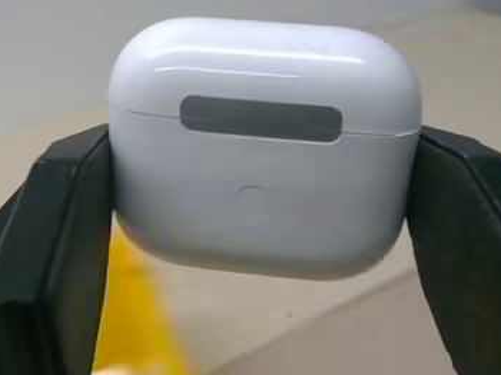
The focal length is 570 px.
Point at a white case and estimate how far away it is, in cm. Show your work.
Location: (265, 136)
Endpoints: (111, 136), (411, 159)
Size in the image = sqrt((411 - 111)**2 + (159 - 136)**2) = 301 px
True size ~ 4.7 cm
Distance from the camera = focal length * true size / size in the image = 570 * 4.7 / 301 = 8.9 cm
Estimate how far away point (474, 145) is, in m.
0.08
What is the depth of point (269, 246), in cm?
9.2
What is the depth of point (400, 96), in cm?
8.4
